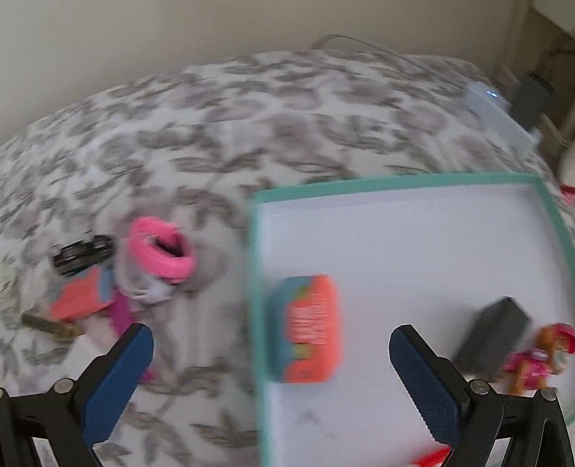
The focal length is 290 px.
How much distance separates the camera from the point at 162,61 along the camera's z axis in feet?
1.314

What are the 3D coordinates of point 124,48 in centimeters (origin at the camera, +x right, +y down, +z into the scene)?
(-27.9, -33.1, 36.4)

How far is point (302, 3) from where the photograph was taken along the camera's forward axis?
33.9 cm

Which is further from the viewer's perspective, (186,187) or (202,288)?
(186,187)

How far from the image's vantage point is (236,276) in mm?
214

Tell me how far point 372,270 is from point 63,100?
2.121 ft

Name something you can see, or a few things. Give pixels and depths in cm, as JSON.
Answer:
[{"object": "teal-rimmed tray", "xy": [399, 184], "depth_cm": 21.6}]

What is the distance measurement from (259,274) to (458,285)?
15.4 centimetres

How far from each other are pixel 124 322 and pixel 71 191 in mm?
205

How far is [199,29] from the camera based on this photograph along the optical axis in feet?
1.191

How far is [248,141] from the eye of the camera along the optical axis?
0.282 meters

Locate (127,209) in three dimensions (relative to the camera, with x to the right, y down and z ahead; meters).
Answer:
(-0.159, -0.025, 0.255)

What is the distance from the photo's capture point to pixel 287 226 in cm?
22.8

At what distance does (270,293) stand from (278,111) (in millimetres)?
207

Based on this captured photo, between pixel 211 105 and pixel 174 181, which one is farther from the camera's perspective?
pixel 211 105

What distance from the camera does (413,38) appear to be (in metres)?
0.375

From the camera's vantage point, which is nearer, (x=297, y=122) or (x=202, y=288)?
(x=202, y=288)

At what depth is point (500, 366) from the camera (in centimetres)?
12.7
